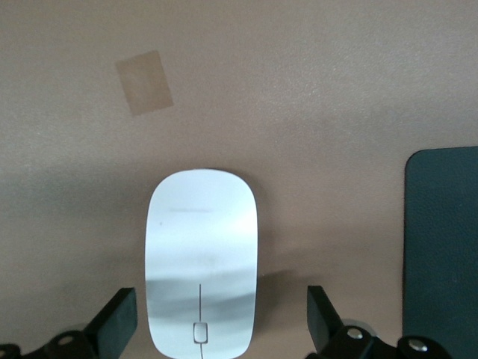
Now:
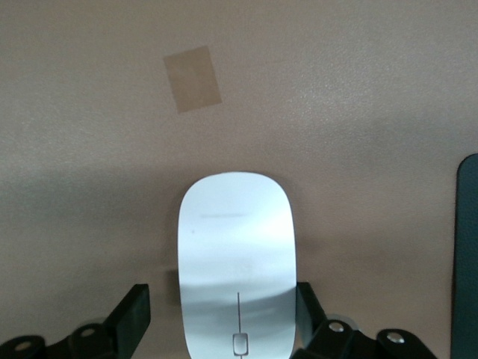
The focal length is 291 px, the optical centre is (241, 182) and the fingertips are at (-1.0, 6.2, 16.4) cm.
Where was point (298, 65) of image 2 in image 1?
[246, 67]
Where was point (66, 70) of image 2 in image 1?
[20, 76]
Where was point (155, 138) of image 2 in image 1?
[111, 141]
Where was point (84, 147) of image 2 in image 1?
[43, 151]
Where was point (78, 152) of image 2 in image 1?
[37, 155]
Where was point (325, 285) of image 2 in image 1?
[282, 278]
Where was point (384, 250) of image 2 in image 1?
[336, 245]
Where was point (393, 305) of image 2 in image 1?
[347, 296]
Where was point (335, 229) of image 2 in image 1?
[291, 225]
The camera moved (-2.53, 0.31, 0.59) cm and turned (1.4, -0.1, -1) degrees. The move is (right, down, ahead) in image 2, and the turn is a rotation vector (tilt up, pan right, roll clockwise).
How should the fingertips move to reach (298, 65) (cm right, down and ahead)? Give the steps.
In image 1: (246, 67)
Lens distortion: small
Corrected for the turn = (246, 67) rotated by (-1.4, 0.1, 1) degrees = (248, 75)
Parallax in x = 248 - 298 = -50 px
Pixels from centre = 248 - 241 = 7 px
Depth = (focal length · move right - pixels from centre · move ahead) / parallax = (291 · (-2.53) - 7 · 0.59) / (-50) = (-736.23 - 4.13) / (-50) = -740.36 / (-50) = 14.8 cm
Right of the camera = (x - centre x) · depth / focal length = (298 - 241) · 14.8 / 291 = 2.9 cm
Down from the camera = (y - centre y) · depth / focal length = (65 - 182) · 14.8 / 291 = -6.0 cm
Offset = (right, down, depth) - fingertips = (2.9, -6.0, 14.8) - (-1.0, 6.2, 16.4) = (3.9, -12.2, -1.6) cm
If I closed now, would that point be between the fingertips? no
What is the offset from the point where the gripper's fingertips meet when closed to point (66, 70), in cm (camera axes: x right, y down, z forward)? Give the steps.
In image 1: (20, 76)
Lens distortion: small
Corrected for the turn = (20, 76) rotated by (-1.4, 0.1, 1) degrees = (25, 80)
Parallax in x = 25 - 66 = -41 px
Pixels from centre = 25 - 241 = -216 px
Depth = (focal length · move right - pixels from centre · move ahead) / parallax = (291 · (-2.53) - (-216) · 0.59) / (-41) = (-736.23 - (-127.44)) / (-41) = -608.79 / (-41) = 14.8 cm
Right of the camera ≈ -9.0 cm
Down from the camera ≈ -5.8 cm
Offset = (right, down, depth) - fingertips = (-9.0, -5.8, 14.8) - (-1.0, 6.2, 16.4) = (-8.0, -12.0, -1.6) cm
If I closed now, would that point be between the fingertips? no
